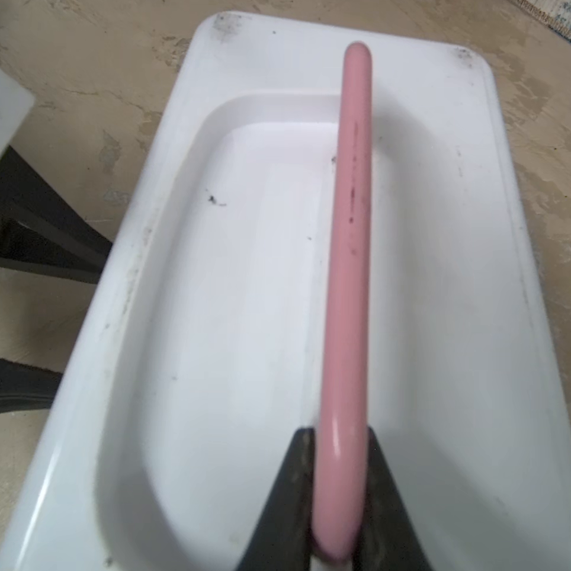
> Say whether the pink handle located at (348,247) is less than 4 inches from the pincer tips.
1. No
2. Yes
2.
